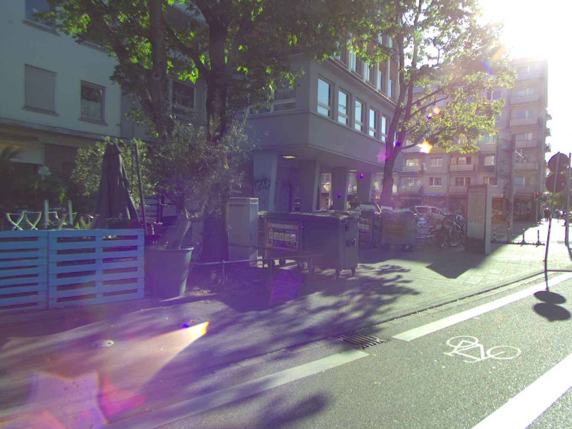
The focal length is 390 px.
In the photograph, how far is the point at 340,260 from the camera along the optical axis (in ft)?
26.3

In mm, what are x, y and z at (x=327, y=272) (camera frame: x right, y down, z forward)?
(944, 1242, 8735)

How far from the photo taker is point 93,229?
5.60 meters

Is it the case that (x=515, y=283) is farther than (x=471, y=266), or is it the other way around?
(x=471, y=266)

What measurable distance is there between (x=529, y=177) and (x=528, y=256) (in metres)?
44.9

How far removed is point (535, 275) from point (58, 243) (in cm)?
984

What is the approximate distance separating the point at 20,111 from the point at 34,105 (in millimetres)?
580

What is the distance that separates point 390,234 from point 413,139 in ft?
15.3

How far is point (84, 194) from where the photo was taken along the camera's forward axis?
26.3ft

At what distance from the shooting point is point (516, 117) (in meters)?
48.5

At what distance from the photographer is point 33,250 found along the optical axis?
17.1ft

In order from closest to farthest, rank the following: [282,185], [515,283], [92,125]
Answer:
[515,283] < [92,125] < [282,185]

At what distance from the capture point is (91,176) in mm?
8284

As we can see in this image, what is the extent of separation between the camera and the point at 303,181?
23006 millimetres

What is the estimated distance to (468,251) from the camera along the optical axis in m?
12.9

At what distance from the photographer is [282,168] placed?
27.3 m

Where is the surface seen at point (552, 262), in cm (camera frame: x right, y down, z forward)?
(753, 131, 1056)

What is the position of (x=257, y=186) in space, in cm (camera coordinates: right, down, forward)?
(-141, -137, 1957)

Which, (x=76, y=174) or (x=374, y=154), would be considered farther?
(x=374, y=154)

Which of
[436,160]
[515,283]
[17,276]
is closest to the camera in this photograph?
[17,276]

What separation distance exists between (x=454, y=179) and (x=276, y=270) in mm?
51930

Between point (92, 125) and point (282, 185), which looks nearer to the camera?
point (92, 125)

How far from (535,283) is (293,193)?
21095 mm
